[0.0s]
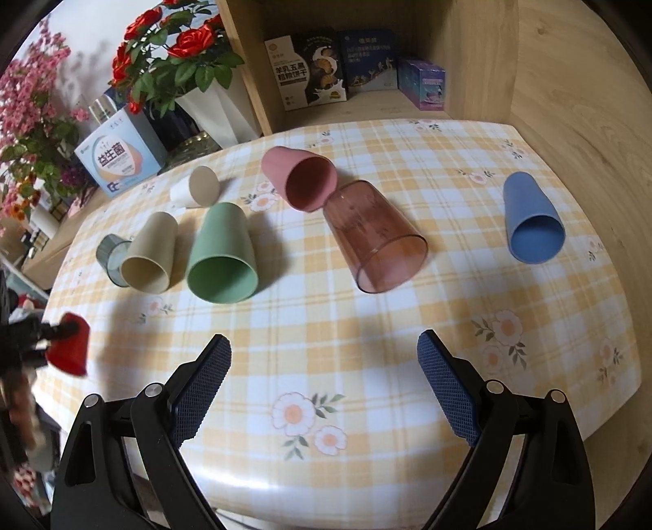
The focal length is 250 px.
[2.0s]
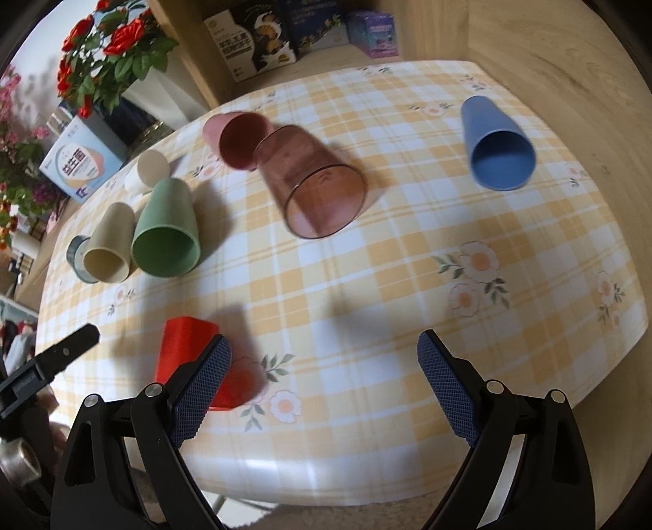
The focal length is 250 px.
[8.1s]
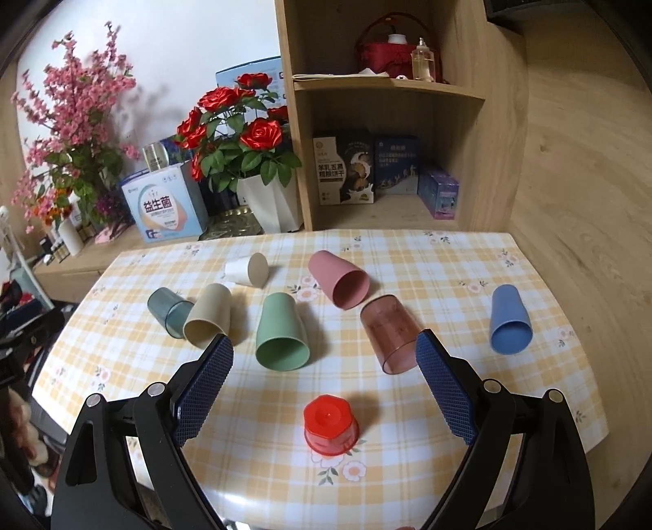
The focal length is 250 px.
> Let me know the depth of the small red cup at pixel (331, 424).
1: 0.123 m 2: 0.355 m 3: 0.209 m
3
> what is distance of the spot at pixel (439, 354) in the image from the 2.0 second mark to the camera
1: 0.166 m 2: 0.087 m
2
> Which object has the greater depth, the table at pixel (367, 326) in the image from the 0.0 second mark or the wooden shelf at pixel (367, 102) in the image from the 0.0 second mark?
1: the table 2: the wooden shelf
2
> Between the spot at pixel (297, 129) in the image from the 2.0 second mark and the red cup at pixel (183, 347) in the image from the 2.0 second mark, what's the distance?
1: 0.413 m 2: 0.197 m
2
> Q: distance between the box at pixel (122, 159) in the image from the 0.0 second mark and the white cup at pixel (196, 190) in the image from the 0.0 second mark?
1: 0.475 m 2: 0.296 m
1
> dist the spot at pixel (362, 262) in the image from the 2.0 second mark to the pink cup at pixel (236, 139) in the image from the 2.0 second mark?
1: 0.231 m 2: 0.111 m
1
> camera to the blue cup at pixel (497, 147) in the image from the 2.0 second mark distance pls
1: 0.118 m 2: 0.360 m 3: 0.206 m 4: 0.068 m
3
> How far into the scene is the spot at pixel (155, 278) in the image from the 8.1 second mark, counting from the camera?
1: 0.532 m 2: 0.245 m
1
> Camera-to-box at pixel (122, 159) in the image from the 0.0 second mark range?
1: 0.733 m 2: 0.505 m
2
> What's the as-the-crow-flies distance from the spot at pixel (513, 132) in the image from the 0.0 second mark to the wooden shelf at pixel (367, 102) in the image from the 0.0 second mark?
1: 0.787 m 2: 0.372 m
2
